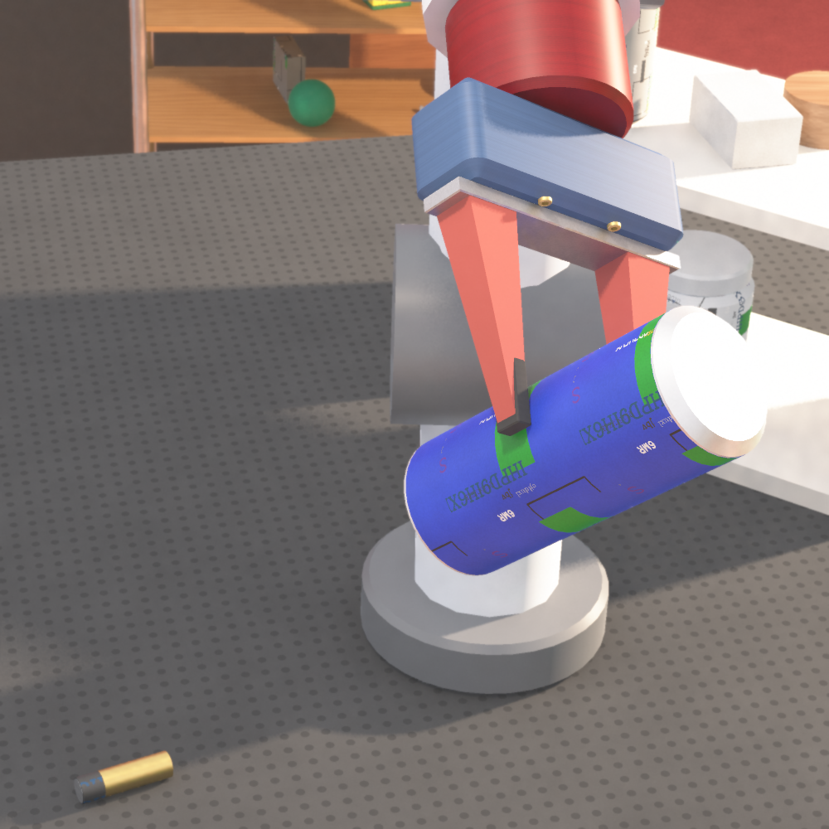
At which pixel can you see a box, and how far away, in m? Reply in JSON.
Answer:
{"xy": [745, 119], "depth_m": 1.370}

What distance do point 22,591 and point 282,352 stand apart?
319 millimetres

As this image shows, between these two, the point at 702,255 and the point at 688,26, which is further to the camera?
the point at 688,26

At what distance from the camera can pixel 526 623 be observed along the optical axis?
124.5 cm

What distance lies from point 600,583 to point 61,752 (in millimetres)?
318

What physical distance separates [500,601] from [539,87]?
498 mm

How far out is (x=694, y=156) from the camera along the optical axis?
4.597 ft

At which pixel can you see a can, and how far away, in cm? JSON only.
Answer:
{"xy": [589, 443], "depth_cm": 73.7}

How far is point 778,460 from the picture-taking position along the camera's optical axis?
143.8 cm

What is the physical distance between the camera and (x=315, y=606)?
4.298 feet

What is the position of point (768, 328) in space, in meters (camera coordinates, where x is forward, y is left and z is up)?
(1.585, -0.251, 0.061)

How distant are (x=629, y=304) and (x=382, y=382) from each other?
0.73 m

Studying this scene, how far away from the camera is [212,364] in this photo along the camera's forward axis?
1.54 metres

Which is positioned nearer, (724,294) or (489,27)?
(489,27)

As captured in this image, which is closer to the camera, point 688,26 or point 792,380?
point 792,380

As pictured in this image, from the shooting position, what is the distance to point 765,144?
1.38 meters

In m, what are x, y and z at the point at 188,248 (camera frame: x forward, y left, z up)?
(1.688, 0.170, 0.125)

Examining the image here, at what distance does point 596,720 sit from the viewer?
1.23 meters

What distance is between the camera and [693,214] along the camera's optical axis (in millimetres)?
1769
